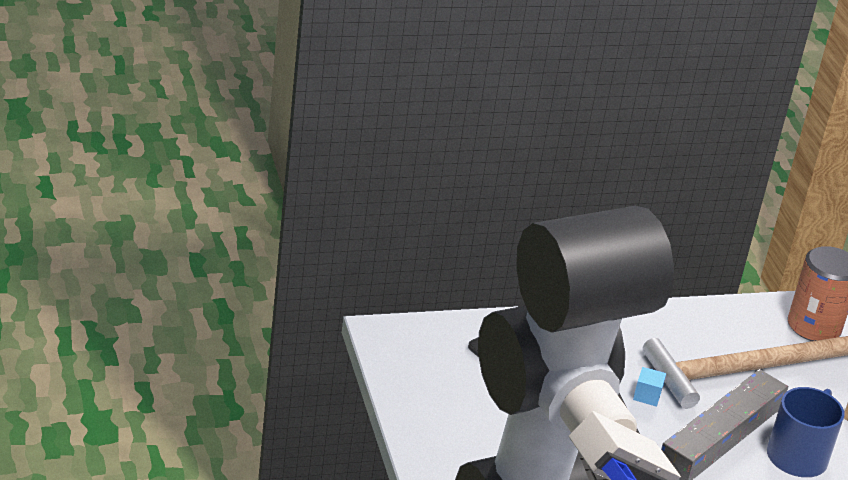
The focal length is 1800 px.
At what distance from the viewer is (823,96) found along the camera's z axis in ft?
11.383

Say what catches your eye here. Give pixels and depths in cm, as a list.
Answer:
- cube [649,386]: 222.9 cm
- mug [805,431]: 212.8 cm

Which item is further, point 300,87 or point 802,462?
point 300,87

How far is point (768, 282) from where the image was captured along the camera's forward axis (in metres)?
3.735

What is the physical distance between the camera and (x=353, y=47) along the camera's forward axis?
248.4 cm

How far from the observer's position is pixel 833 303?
235.0 cm

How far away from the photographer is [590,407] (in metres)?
1.695

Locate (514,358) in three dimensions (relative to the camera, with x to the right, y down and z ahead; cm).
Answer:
(8.7, 11.4, 173.5)

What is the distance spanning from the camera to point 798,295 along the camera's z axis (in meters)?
2.379

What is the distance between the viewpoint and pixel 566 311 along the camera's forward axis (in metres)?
1.629

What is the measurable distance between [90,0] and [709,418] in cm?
263.5

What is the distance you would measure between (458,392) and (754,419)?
14.33 inches

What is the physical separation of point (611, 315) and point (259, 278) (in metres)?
1.972

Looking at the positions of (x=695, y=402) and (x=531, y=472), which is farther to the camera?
(x=695, y=402)

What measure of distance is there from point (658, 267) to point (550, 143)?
1.024 metres

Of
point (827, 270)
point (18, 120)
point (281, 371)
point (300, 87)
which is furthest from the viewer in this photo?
point (18, 120)

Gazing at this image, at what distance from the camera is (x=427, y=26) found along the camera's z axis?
98.15 inches

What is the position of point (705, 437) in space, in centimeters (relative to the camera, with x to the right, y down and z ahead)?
(33.5, 23.5, 214.8)
